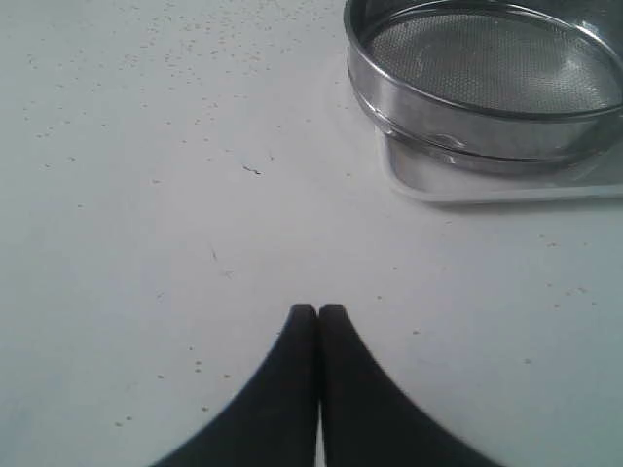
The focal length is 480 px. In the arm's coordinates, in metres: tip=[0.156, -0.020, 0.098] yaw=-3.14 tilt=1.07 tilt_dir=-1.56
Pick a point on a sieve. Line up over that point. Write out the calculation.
Sieve: at (488, 69)
Where the gripper would land: (317, 458)
Error right in the picture ≈ 0.127 m
Error up in the picture ≈ 0.256 m
Picture right, in the arm's axes = (cos(yaw), sin(yaw)) = (cos(-3.14), sin(-3.14)) = (-1.000, -0.002)
Picture up, in the arm's axes = (-sin(yaw), cos(yaw)) = (0.002, -1.000)
Move = error right * picture right + error up * picture up = 0.127 * (-1.000, -0.002) + 0.256 * (0.002, -1.000) = (-0.126, -0.256) m
New position = tip + move = (0.156, -0.020) + (-0.126, -0.256) = (0.030, -0.276) m
Distance to move = sqrt((-0.126)^2 + (-0.256)^2) = 0.285 m
Lined up already (within 0.02 m)? 0.285 >= 0.02, so no
